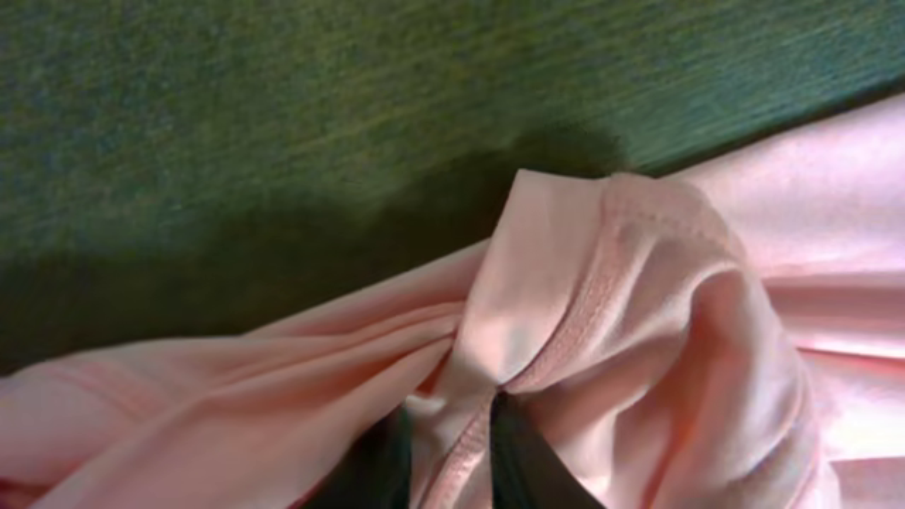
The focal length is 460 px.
end effector lateral offset to the pink cloth at 676,304: 1.6 inches right
the pink cloth at 676,304 above/below tool axis (wrist cam): 1.1 inches up
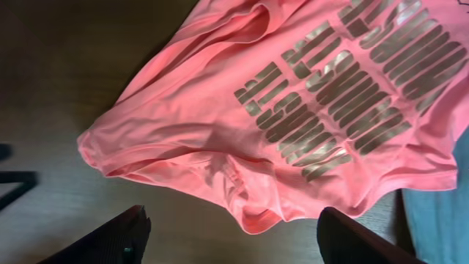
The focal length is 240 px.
end effector lateral offset to the light blue garment at 437,209: 9.4 inches right
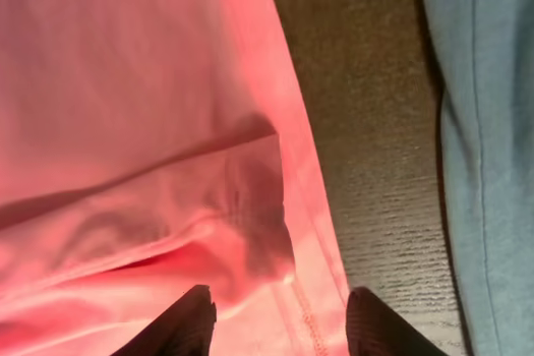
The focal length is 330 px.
end effector lateral offset to the grey-blue cloth at 522,47: 3.4 inches right
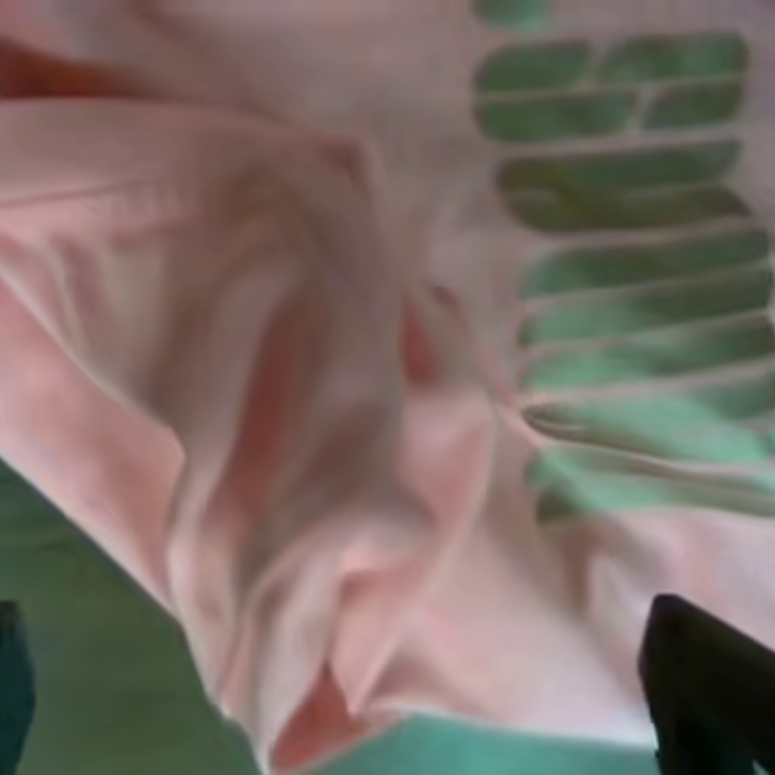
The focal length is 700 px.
end effector lateral offset to the pink cloth at 132,207: 1.5 inches left
